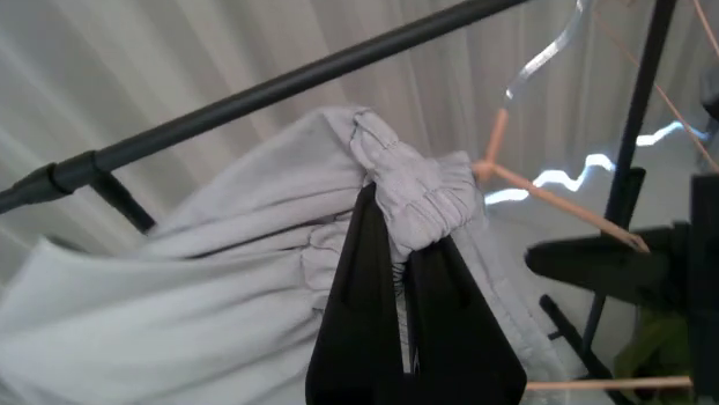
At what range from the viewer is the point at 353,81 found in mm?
1082

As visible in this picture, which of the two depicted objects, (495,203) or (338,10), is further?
(495,203)

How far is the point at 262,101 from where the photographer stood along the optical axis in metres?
0.403

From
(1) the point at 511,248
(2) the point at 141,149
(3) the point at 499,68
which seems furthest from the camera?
(1) the point at 511,248

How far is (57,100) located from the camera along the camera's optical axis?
2.823ft

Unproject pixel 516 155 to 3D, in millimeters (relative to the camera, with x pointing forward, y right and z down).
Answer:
(1440, 607, -180)

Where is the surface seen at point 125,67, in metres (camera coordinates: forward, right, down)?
(0.869, -0.552, -0.318)

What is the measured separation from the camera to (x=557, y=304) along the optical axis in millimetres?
1228

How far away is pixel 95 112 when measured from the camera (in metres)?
0.905

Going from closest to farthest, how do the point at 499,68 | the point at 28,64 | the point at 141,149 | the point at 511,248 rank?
the point at 141,149
the point at 28,64
the point at 499,68
the point at 511,248

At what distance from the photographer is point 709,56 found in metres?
1.436

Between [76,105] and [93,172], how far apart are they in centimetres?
65.9

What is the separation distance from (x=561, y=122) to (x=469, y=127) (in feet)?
1.404

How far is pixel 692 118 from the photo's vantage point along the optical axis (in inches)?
63.41

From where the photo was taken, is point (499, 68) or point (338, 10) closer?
point (338, 10)

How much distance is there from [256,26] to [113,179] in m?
0.635

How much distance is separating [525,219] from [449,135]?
20.96 inches

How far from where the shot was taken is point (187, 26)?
85.8cm

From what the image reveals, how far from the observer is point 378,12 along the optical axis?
0.961 metres

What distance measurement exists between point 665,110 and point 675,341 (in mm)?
1317

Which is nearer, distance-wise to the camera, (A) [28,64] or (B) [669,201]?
(A) [28,64]

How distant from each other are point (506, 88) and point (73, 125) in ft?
4.084

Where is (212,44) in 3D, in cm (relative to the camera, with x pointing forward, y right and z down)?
(89.6, -35.6, -38.2)
